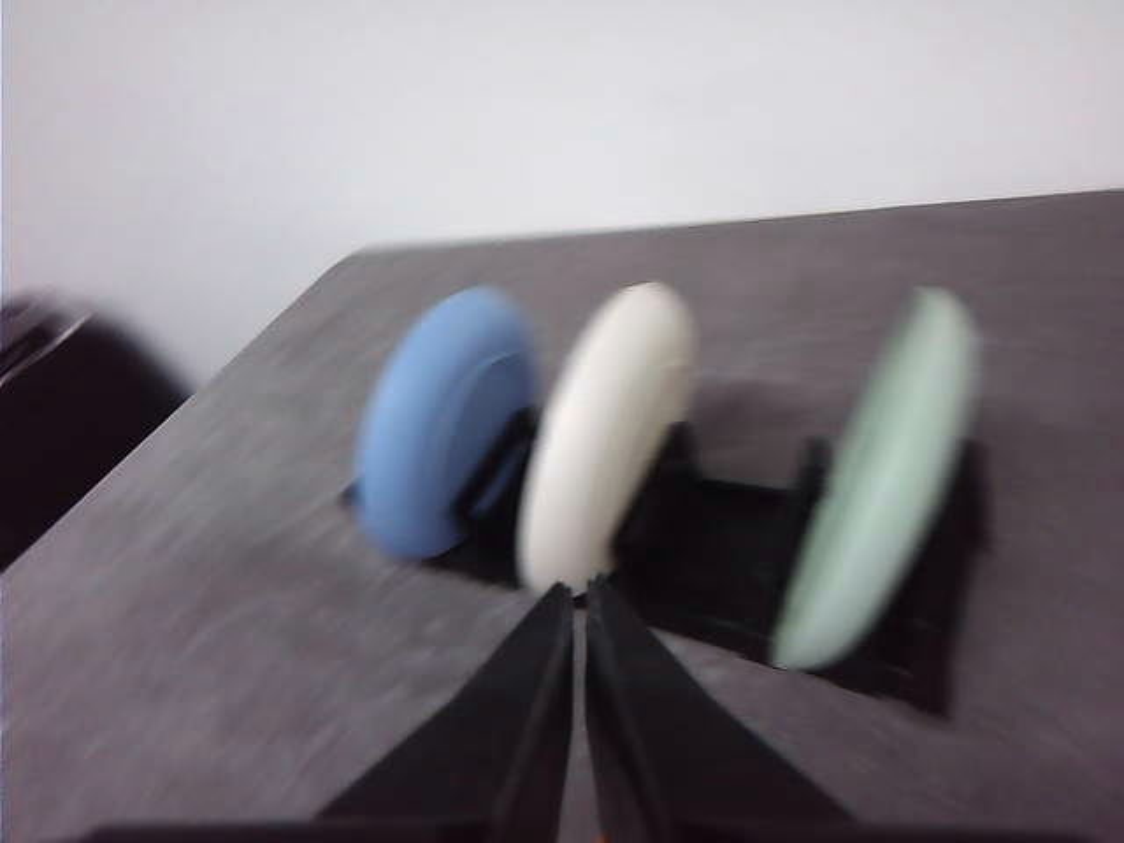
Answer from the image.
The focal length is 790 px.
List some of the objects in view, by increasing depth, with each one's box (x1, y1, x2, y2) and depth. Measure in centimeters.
1. white plate: [516, 283, 695, 592], 41.1 cm
2. blue plate: [357, 286, 537, 558], 48.7 cm

